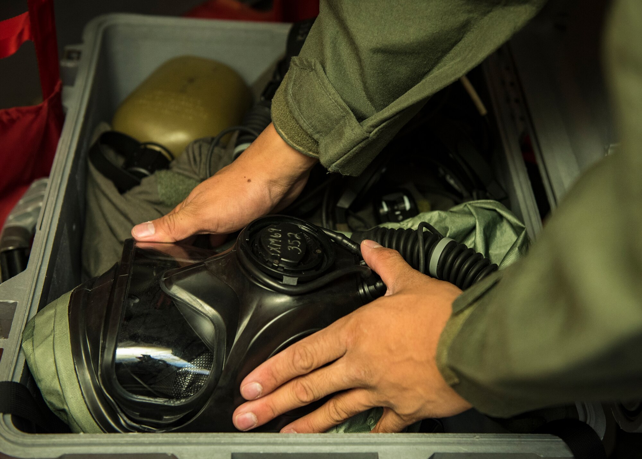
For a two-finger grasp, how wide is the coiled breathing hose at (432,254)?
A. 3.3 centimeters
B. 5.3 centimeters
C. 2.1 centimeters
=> A. 3.3 centimeters
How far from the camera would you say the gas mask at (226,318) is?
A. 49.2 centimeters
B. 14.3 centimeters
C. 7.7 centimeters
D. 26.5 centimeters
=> A. 49.2 centimeters
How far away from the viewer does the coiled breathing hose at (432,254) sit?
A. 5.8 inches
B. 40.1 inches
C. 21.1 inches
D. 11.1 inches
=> C. 21.1 inches
